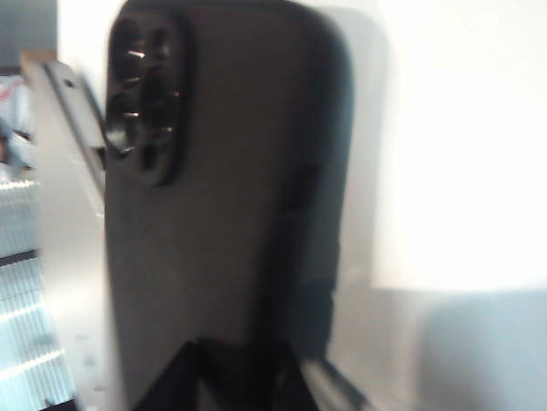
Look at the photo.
Question: How far into the scene is the point at (114, 107), counting from the camera? Tell me briefly.
Answer: Somewhere near 4.2 in.

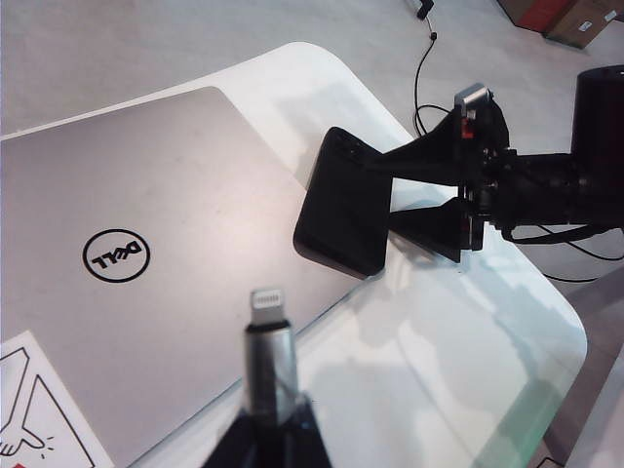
Question: How far into the scene is the point at (123, 432), counting from the camera? Tell me briefly.
Answer: Somewhere near 9.6 in.

